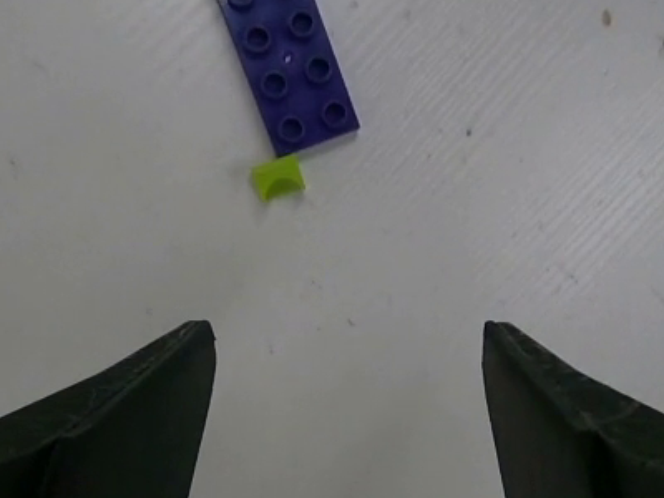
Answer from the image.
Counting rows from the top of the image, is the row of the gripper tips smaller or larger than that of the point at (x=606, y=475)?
smaller
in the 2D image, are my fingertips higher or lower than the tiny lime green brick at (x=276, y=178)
lower
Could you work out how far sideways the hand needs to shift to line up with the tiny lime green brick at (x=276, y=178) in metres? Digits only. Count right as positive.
-0.026
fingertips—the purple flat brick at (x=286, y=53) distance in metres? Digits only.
0.117
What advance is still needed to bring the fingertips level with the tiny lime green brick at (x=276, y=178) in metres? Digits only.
0.081
